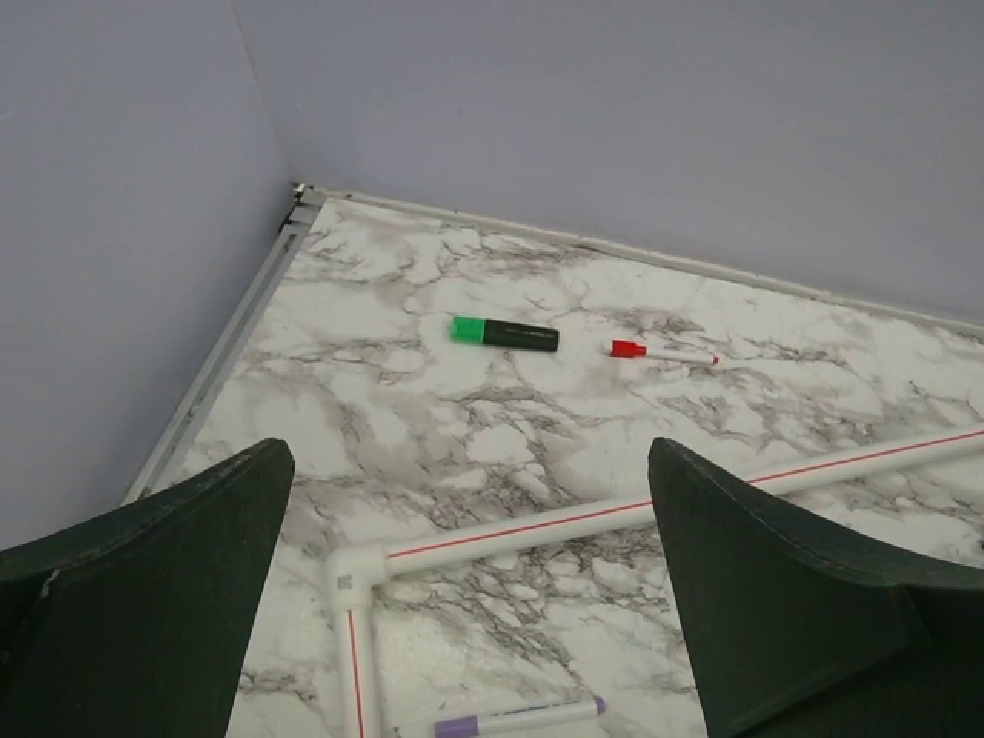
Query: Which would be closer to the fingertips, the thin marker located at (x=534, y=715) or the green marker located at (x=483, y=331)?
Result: the thin marker
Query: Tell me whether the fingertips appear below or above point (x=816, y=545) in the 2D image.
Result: above
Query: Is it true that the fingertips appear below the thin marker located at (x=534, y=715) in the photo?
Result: no
